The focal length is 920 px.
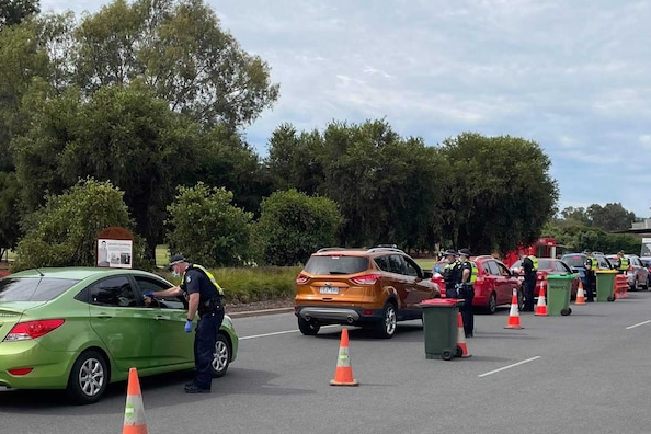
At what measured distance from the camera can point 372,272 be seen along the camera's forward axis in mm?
17525

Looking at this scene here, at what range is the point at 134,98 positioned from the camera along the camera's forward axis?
42.4 m

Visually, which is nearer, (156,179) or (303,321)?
(303,321)

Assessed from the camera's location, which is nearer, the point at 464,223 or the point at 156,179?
the point at 156,179

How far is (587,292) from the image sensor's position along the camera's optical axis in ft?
109

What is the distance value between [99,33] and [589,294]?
34.1m

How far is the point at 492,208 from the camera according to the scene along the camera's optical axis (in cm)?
5695

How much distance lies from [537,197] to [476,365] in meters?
44.3

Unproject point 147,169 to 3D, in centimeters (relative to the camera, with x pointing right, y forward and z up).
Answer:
(-841, 4295, 226)

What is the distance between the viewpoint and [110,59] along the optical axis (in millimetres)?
55211

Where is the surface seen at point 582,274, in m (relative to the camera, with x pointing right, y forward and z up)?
(9.09, 32.99, -2.05)

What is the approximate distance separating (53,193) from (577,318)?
27.5 meters

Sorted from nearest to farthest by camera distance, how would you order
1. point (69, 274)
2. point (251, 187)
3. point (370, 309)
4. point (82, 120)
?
point (69, 274), point (370, 309), point (82, 120), point (251, 187)

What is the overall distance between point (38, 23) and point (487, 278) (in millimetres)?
39844

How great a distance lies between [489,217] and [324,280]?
40855 millimetres

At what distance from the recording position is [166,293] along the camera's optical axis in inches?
437

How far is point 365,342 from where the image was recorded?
56.2ft

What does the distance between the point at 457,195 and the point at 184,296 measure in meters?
45.9

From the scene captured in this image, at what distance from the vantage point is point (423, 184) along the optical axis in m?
49.5

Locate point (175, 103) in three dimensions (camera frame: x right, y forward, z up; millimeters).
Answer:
(-9120, 55647, 6920)

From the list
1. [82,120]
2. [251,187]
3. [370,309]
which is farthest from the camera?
[251,187]

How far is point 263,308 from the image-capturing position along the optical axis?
25.9 metres
